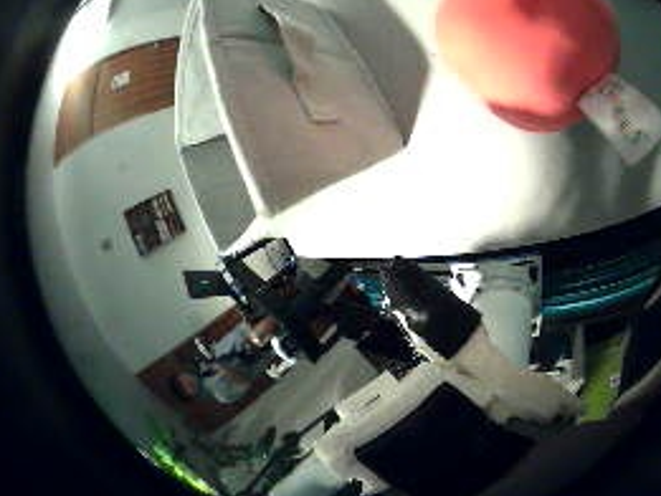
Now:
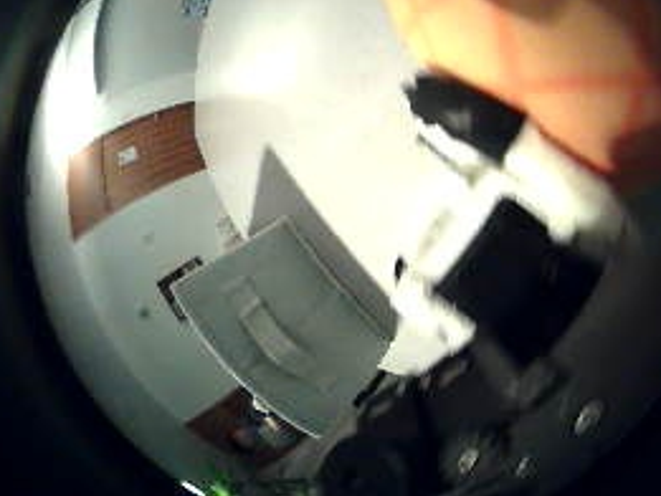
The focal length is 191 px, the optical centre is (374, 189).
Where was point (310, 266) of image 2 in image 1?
[335, 32]
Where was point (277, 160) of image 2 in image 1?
out of view
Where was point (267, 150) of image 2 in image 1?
out of view
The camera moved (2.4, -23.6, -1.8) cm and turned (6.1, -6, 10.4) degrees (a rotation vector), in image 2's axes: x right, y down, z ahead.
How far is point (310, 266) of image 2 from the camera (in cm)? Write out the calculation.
Same point in image 1: (335, 32)
Lens distortion: too large to triangulate
Depth ≈ 20.9 cm
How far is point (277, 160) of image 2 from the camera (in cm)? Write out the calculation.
Same point in image 1: out of view, so can't triangulate
Depth ≈ 19.3 cm
